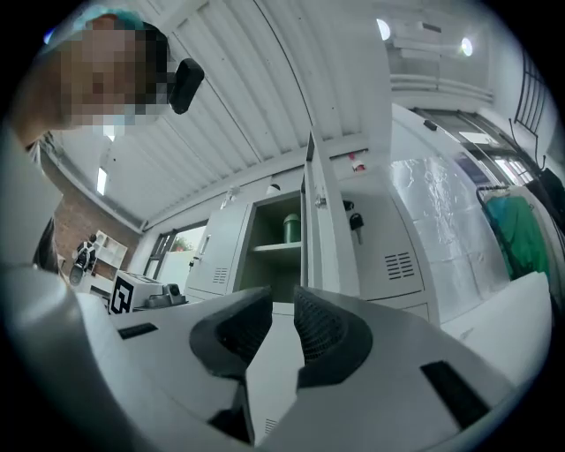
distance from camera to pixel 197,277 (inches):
20.3
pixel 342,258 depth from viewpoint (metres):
0.131
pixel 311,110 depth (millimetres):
1046
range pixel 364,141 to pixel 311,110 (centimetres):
59.9
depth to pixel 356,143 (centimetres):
109.8
